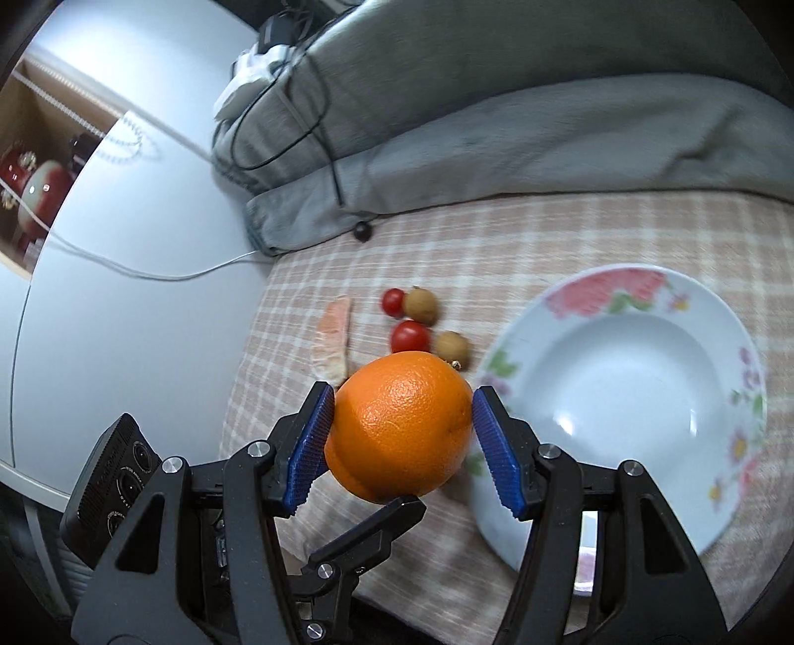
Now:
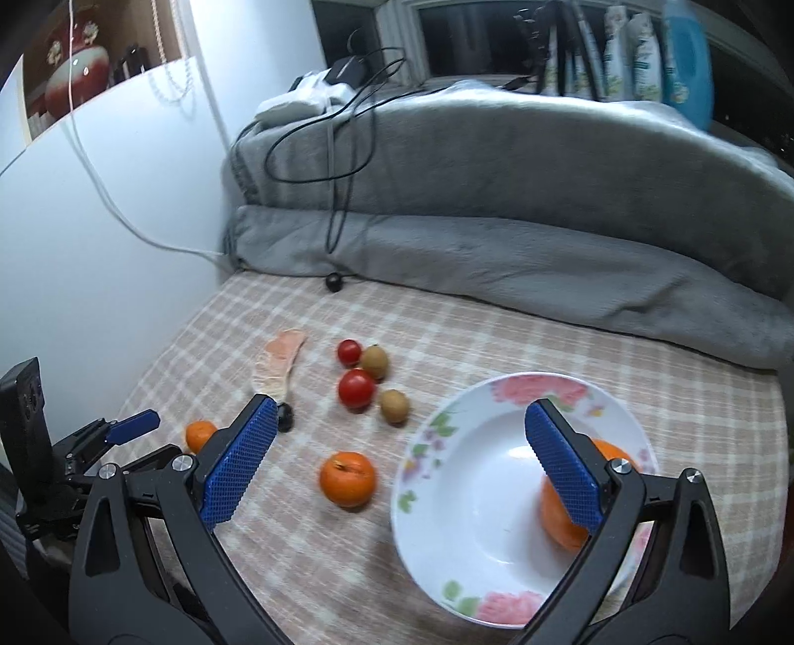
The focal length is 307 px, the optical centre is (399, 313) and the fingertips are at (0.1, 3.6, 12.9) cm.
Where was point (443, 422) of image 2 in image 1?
[502, 362]
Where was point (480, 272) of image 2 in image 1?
[500, 164]
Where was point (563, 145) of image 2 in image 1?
out of view
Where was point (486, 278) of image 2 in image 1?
[510, 168]
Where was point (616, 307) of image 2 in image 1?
[670, 159]
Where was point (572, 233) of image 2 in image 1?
[586, 84]
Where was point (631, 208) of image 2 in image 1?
[642, 34]
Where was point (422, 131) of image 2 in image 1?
[365, 47]
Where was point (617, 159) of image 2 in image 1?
out of view
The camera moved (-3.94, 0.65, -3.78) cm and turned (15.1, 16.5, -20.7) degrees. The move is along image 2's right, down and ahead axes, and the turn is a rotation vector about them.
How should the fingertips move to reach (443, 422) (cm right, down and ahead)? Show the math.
Match in image 1: (502, 362)
Lens distortion: small
With the camera's turn undone = (502, 362) rotated by (-15.1, -16.5, 20.7) degrees = (377, 465)
Parallax in x = 377 - 443 = -66 px
Pixels from centre = 377 - 399 = -22 px
Depth = (focal length × move right - pixels from centre × move ahead) / parallax = (307 × (-3.94) - (-22) × (-3.78)) / (-66) = (-1209.58 - 83.16) / (-66) = -1292.74 / (-66) = 19.6 cm
Right of the camera ≈ 2.9 cm
Down from the camera ≈ 7.4 cm
Offset = (right, down, depth) - fingertips = (2.9, 7.4, 19.6) - (0.1, 3.6, 12.9) = (2.8, 3.8, 6.7) cm
Would the fingertips close on that exact spot? no
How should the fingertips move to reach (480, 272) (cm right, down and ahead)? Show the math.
Match in image 1: (500, 164)
Lens distortion: too large to triangulate
Depth by eye ≈ 29.5 cm
Right of the camera ≈ 8.0 cm
Down from the camera ≈ -4.0 cm
Offset = (right, down, depth) - fingertips = (8.0, -4.0, 29.5) - (0.1, 3.6, 12.9) = (7.9, -7.6, 16.6) cm
Would the fingertips close on that exact spot? no
